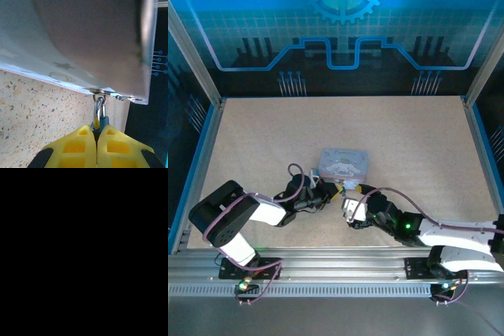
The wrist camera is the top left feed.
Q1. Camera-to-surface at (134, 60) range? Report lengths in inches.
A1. Approx. 2.4 inches.

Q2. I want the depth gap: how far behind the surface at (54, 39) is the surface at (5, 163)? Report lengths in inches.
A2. Approx. 1.9 inches.

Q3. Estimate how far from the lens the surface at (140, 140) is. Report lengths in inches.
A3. Approx. 25.3 inches.

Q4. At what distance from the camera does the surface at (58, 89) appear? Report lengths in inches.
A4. Approx. 5.6 inches.

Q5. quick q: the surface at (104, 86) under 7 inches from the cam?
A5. Yes.

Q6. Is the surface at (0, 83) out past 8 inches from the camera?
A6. No.

